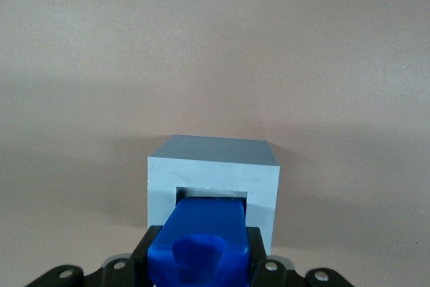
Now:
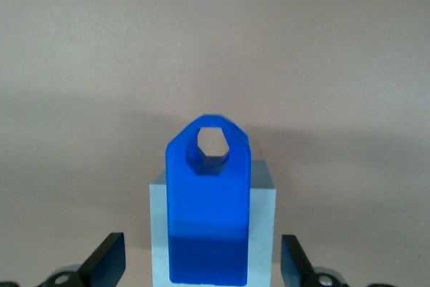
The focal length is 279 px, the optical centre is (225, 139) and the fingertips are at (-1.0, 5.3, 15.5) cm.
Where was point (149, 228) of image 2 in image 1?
[146, 203]
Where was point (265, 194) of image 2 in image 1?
[268, 171]
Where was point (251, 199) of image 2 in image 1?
[253, 176]
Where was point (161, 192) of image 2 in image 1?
[160, 165]
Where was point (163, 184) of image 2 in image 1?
[161, 157]
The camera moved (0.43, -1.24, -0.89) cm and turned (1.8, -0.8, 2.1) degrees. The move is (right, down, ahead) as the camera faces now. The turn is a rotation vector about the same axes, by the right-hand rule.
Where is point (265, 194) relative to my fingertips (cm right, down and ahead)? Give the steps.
Match in image 1: (268, 171)
Lens distortion: small
Without the rotation = (268, 171) rotated by (-1.8, 0.8, -2.1) degrees = (273, 178)
Disparity in y = 178 − 194 = -16 px
Pixels from centre = 178 − 139 = 39 px
Depth = (focal length × move down − pixels from centre × move ahead) ÷ disparity = (279 × (-1.24) − 39 × (-0.89)) ÷ (-16) = (-345.96 − (-34.71)) ÷ (-16) = -311.25 ÷ (-16) = 19.5 cm
Right of the camera = (x − centre x) × depth ÷ focal length = (265 − 225) × 19.5 ÷ 279 = 2.8 cm
Down from the camera = (y − centre y) × depth ÷ focal length = (194 − 139) × 19.5 ÷ 279 = 3.8 cm
Offset = (right, down, depth) − fingertips = (2.8, 3.8, 19.5) − (-1.0, 5.3, 15.5) = (3.8, -1.5, 4.0) cm
Would the fingertips close on that exact spot? no
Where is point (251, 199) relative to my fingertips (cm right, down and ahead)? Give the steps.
Match in image 1: (253, 176)
Lens distortion: small
Without the rotation = (253, 176) rotated by (-1.8, 0.8, -2.1) degrees = (259, 184)
Disparity in y = 184 − 199 = -15 px
Pixels from centre = 184 − 139 = 45 px
Depth = (focal length × move down − pixels from centre × move ahead) ÷ disparity = (279 × (-1.24) − 45 × (-0.89)) ÷ (-15) = (-345.96 − (-40.05)) ÷ (-15) = -305.91 ÷ (-15) = 20.4 cm
Right of the camera = (x − centre x) × depth ÷ focal length = (251 − 225) × 20.4 ÷ 279 = 1.9 cm
Down from the camera = (y − centre y) × depth ÷ focal length = (199 − 139) × 20.4 ÷ 279 = 4.4 cm
Offset = (right, down, depth) − fingertips = (1.9, 4.4, 20.4) − (-1.0, 5.3, 15.5) = (2.9, -0.9, 4.9) cm
Would the fingertips close on that exact spot? no
